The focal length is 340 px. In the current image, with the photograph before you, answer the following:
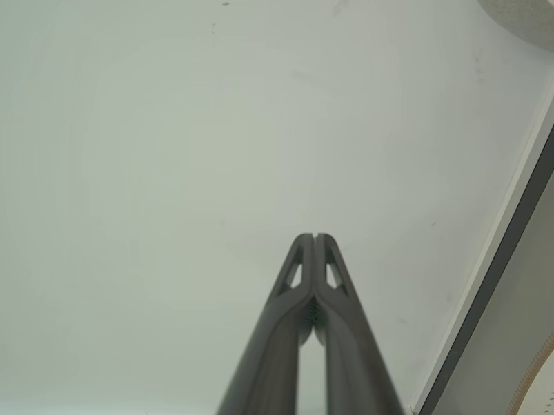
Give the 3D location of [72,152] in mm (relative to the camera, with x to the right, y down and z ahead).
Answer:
(-342, -91, 605)

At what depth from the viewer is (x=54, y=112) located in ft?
1.88

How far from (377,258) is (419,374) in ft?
1.48

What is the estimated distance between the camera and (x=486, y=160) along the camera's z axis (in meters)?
0.58

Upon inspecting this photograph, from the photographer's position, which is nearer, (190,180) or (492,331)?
(190,180)

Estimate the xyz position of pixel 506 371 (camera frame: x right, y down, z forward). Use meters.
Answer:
(0.497, 0.358, 0.658)

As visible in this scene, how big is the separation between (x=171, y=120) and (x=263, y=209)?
217 mm

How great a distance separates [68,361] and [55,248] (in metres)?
0.35

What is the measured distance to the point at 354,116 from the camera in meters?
0.56

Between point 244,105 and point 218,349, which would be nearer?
point 244,105

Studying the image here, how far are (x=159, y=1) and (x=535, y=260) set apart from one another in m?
0.79

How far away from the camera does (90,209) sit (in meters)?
0.66

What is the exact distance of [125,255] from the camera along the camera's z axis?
2.318 feet

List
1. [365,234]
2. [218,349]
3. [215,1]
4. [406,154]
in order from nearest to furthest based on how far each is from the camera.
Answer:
[215,1], [406,154], [365,234], [218,349]

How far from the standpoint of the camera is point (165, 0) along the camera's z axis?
1.620 feet

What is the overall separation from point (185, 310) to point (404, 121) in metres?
0.61

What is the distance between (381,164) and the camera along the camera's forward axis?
596 millimetres

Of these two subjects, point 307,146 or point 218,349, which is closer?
point 307,146

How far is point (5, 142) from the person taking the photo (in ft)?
1.96

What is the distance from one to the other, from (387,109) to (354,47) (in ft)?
0.36

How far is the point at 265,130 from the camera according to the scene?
1.891 ft

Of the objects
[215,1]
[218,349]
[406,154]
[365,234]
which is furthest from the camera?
[218,349]

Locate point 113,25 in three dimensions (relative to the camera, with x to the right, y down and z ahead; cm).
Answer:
(-23.2, -25.8, 51.1)
